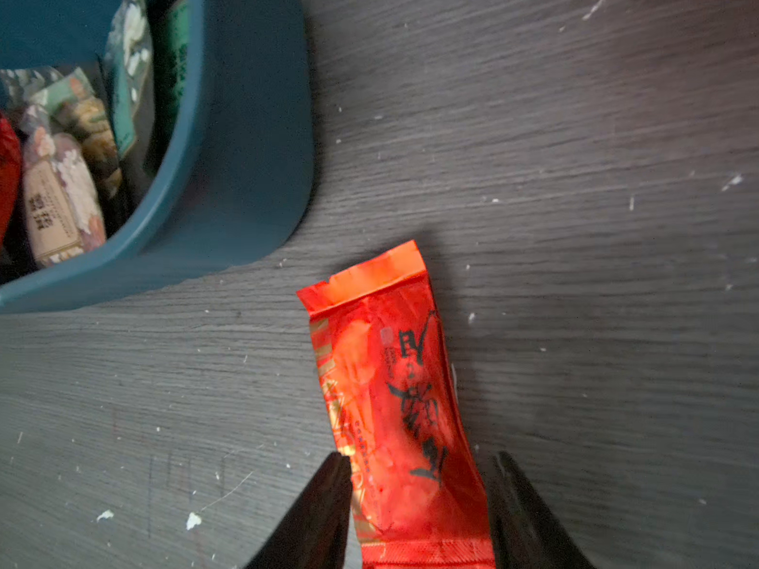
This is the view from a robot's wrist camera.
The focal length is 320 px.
1. With the gripper at the image centre, which of its sides is less likely to bump the shallow teal plastic storage box @ <221, 209>, right or left?
[a] left
[b] right
b
2. If the image were mistakenly rotated 180 degrees, which side of centre would the shallow teal plastic storage box @ <221, 209> land on, left or right?
[a] right
[b] left
a
